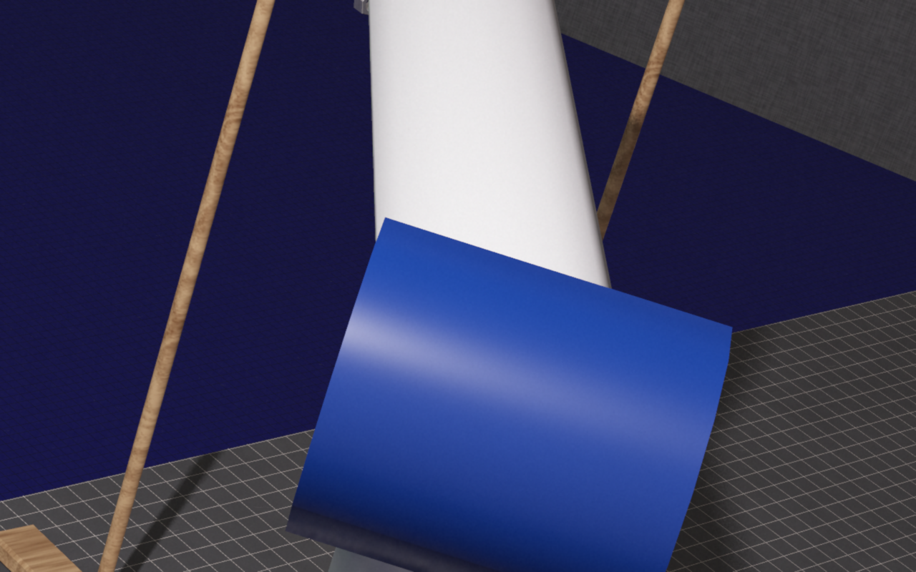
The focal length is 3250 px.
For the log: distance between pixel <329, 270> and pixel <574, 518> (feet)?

About 10.3 feet.

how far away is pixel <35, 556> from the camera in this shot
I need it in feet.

About 5.8 feet.

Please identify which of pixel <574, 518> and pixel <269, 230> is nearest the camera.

Pixel <574, 518>.

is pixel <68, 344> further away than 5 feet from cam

Yes.

